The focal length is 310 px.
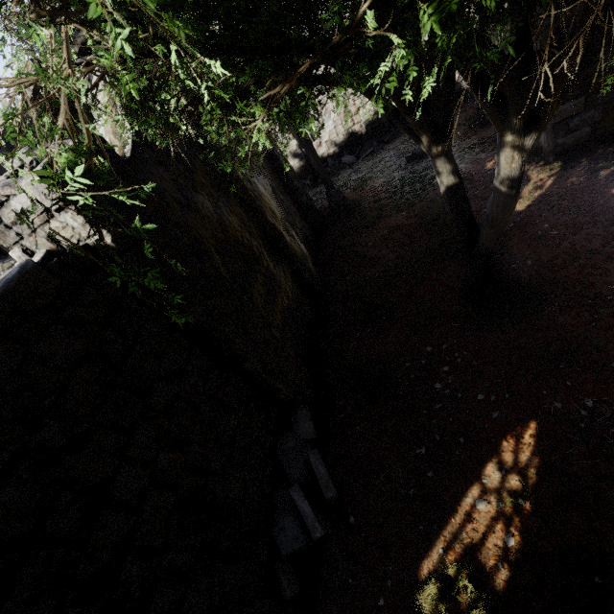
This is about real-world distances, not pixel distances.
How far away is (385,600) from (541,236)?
8.08 meters

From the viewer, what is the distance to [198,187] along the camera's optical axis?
6.32 meters

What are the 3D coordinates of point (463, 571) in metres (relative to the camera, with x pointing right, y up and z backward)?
(2.09, -3.53, -4.10)

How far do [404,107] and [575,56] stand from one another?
2.03 m

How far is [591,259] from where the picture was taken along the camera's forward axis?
640cm

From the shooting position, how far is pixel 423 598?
416 centimetres

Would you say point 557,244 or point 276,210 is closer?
point 557,244

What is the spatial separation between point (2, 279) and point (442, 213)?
35.2ft

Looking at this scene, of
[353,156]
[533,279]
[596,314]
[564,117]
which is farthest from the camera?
[353,156]

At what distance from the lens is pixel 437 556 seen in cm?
450

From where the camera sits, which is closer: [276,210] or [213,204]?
[213,204]

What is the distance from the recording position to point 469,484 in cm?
489

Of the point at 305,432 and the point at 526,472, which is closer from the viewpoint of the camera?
the point at 526,472

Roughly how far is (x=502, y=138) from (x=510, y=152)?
8.9 inches

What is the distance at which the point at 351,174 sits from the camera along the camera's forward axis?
1748 cm

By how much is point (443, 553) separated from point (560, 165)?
33.2ft

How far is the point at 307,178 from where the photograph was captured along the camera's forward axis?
19.7m

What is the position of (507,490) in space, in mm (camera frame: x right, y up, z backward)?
(2993, -2749, -4594)

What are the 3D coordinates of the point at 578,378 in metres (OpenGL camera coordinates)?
(4.51, -1.18, -5.09)

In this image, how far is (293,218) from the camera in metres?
12.0

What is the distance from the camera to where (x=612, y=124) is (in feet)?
27.1

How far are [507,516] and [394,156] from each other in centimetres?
1576

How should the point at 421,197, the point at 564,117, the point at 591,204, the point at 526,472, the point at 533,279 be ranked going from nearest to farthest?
the point at 526,472 < the point at 533,279 < the point at 591,204 < the point at 564,117 < the point at 421,197
